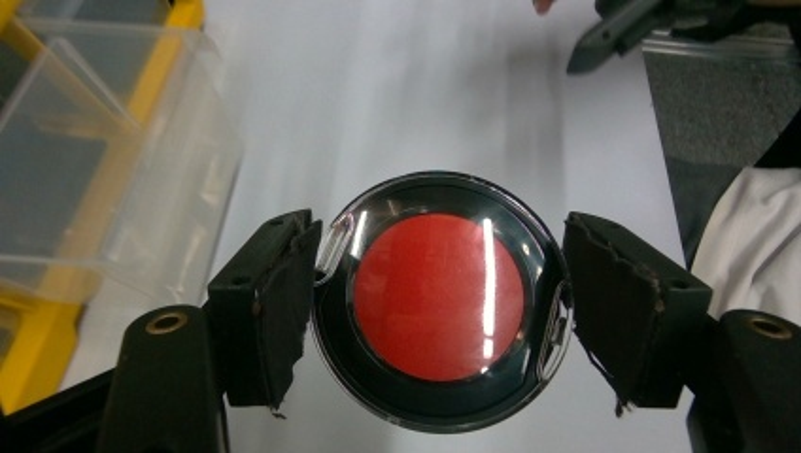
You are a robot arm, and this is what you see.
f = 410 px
width of the red disc: 3cm
the red disc camera depth: 8cm
